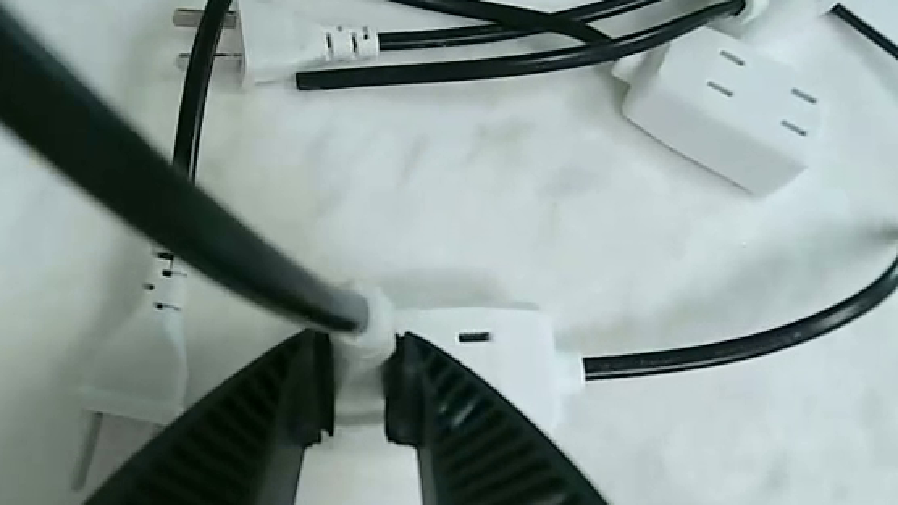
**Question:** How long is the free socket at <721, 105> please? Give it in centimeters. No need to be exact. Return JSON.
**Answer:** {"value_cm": 5}

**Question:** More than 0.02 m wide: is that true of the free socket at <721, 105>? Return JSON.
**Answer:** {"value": true}

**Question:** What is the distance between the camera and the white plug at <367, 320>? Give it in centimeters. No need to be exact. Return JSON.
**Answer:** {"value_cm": 12}

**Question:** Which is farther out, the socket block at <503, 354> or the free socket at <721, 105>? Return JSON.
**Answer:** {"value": "free socket"}

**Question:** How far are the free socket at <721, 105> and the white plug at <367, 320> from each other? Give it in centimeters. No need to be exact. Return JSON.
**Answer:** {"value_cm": 13}

